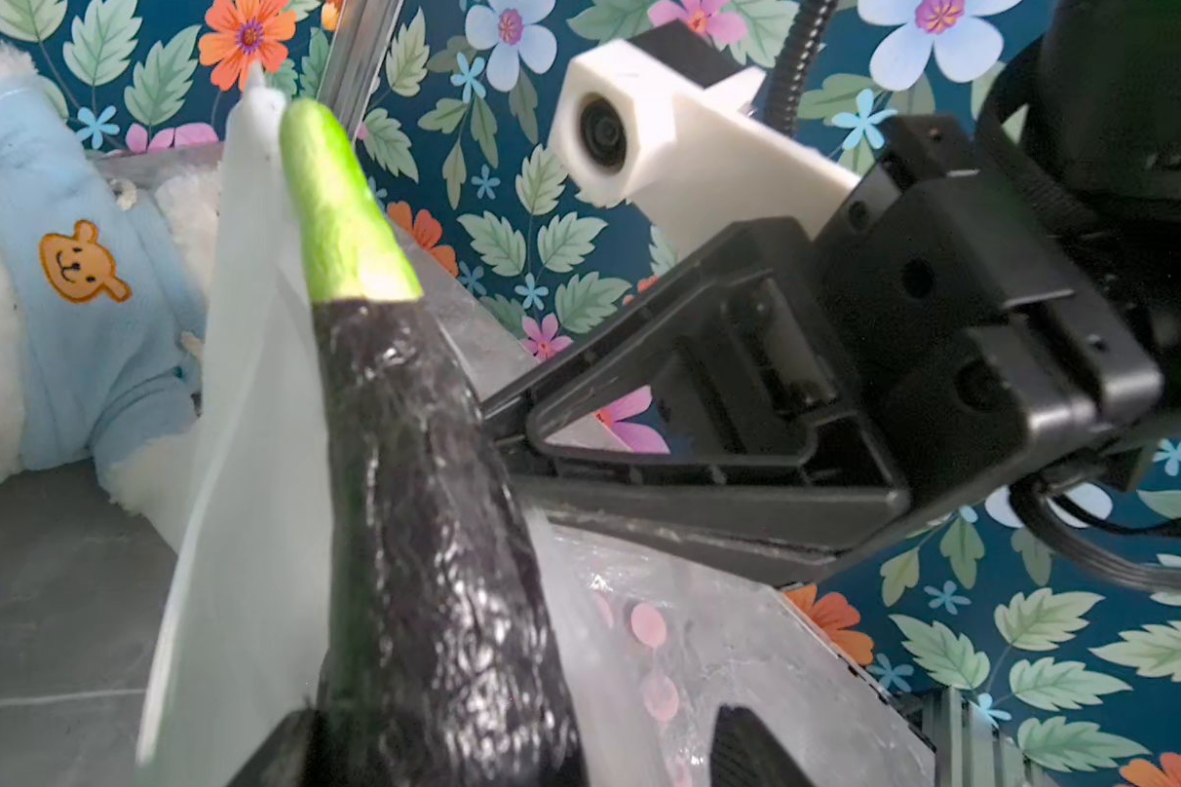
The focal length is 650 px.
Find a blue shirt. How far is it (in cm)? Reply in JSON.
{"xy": [98, 276], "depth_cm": 28.6}
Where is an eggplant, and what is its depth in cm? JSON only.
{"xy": [449, 746], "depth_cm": 7.1}
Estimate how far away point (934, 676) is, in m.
0.553
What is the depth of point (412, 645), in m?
0.074
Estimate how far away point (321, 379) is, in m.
0.093
